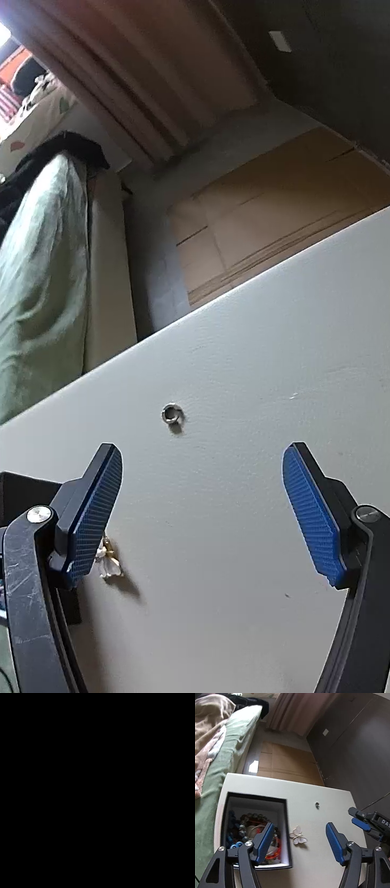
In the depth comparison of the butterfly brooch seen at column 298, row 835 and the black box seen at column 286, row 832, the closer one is the black box.
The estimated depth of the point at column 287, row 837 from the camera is 0.14 m.
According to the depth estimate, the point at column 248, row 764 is 0.81 m from the camera.
